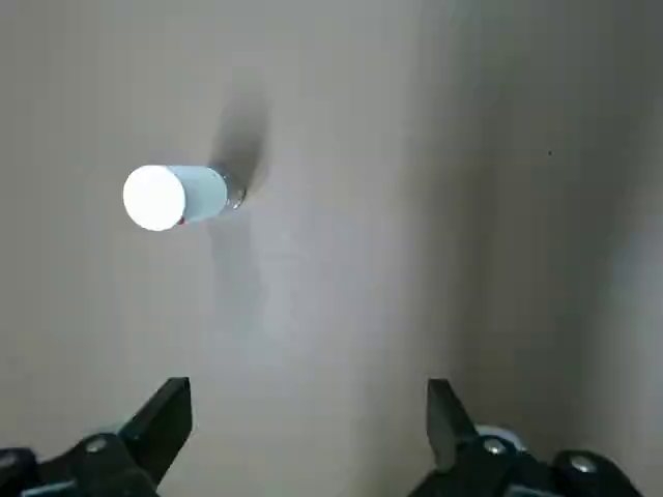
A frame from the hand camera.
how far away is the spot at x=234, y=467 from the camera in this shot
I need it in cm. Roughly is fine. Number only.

62

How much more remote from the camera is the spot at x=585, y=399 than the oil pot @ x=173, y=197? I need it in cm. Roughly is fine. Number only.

19

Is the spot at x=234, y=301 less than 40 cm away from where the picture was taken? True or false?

False

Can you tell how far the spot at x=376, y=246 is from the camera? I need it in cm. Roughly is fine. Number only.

53

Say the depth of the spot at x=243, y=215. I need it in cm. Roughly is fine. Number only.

54

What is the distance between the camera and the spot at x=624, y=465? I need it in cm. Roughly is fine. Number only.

57

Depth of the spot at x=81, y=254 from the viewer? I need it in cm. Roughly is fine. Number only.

57

